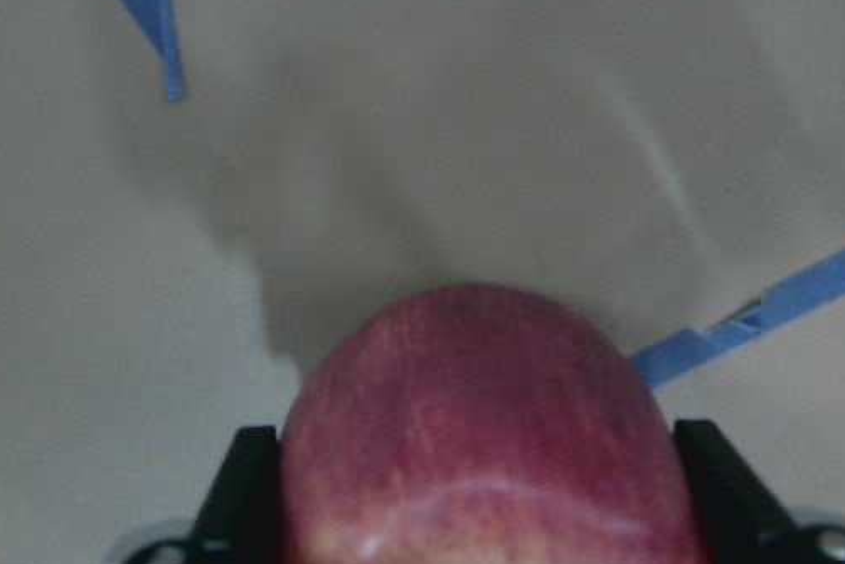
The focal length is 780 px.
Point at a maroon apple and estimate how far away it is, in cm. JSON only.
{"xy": [475, 435], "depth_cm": 12.2}
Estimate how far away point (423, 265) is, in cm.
15.1
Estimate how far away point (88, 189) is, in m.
0.145
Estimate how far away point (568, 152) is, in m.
0.143
